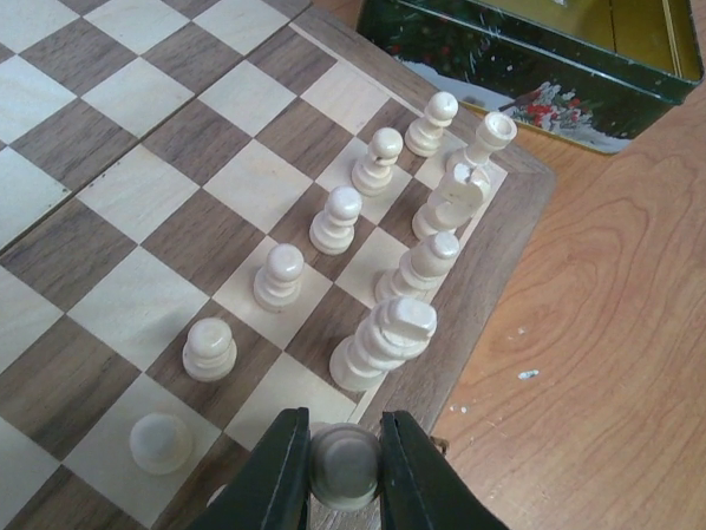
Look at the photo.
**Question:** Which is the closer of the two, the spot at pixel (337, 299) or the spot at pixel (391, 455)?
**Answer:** Measured from the camera, the closer of the spot at pixel (337, 299) and the spot at pixel (391, 455) is the spot at pixel (391, 455).

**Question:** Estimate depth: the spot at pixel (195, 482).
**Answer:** The estimated depth of the spot at pixel (195, 482) from the camera is 0.127 meters.

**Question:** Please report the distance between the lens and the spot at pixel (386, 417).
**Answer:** The camera depth at the spot at pixel (386, 417) is 0.086 meters.

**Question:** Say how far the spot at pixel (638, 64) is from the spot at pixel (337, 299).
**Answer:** The spot at pixel (337, 299) lies at a distance from the spot at pixel (638, 64) of about 0.181 meters.

